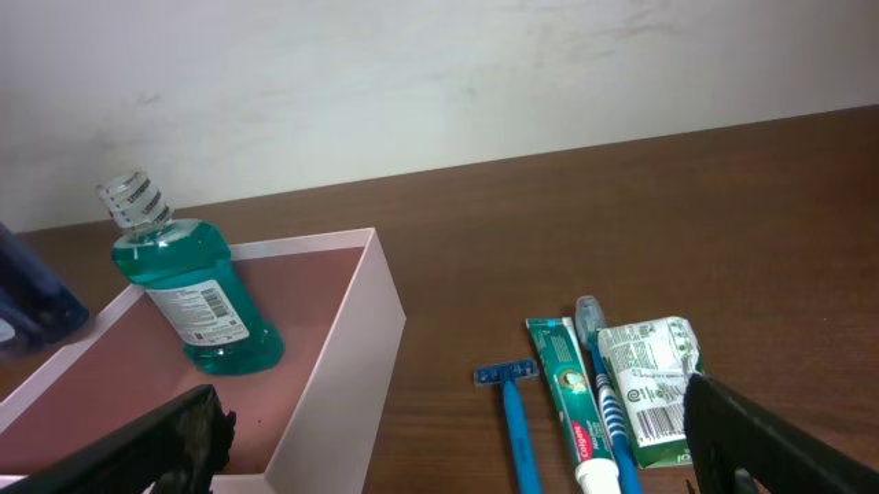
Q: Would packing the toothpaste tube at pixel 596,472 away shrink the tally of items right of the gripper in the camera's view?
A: Yes.
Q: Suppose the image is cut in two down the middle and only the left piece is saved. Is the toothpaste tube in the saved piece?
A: No.
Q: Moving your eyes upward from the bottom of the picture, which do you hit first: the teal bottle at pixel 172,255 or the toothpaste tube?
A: The toothpaste tube.
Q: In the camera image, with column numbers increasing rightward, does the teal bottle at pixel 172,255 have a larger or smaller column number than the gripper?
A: Smaller.
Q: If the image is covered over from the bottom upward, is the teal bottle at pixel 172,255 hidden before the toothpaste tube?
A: No.
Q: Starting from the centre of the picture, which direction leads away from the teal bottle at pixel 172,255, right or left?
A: Right.
